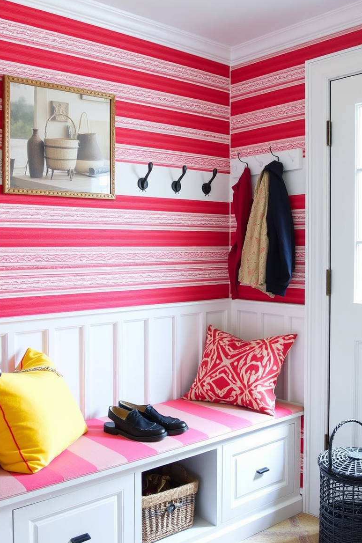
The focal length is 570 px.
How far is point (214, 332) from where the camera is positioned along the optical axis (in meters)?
3.15

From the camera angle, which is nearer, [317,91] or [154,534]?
[154,534]

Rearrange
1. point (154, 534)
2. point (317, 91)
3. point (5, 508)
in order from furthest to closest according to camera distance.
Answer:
point (317, 91)
point (154, 534)
point (5, 508)

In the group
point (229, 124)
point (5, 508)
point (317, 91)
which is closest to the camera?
point (5, 508)

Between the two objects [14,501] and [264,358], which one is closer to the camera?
[14,501]

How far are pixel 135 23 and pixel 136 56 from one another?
15cm

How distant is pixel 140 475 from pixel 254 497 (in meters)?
0.72

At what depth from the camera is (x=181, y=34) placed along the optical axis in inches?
119

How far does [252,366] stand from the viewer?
112 inches

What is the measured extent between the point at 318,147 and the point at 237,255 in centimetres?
72

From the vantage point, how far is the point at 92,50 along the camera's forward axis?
8.82ft

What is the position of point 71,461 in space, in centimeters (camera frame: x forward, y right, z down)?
(210, -41, 70)

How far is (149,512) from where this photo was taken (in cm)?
234

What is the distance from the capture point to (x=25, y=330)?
2.44m

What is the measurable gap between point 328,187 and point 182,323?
1034mm

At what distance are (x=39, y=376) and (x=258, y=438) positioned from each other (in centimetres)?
111

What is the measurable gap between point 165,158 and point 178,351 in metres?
1.03

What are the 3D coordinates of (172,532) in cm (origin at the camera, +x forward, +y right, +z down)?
(243, -4, 112)

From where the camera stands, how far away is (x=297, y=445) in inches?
115

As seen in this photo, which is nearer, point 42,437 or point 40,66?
point 42,437

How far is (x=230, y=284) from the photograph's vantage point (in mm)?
3355

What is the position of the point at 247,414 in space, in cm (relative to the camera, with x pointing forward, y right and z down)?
(274, 32, 69)

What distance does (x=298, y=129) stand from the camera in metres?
2.97
